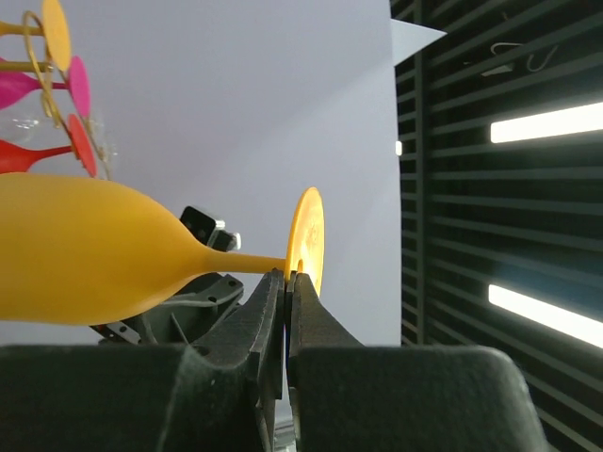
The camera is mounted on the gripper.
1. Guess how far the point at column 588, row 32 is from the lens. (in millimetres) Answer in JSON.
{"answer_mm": 1509}
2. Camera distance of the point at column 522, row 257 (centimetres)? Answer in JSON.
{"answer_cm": 207.5}
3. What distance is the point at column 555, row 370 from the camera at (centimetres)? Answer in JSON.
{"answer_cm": 196.9}
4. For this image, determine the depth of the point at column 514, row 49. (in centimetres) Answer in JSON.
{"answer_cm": 182.2}
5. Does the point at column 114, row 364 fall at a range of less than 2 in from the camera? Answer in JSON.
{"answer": true}
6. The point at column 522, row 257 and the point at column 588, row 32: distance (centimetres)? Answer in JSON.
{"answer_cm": 112.4}
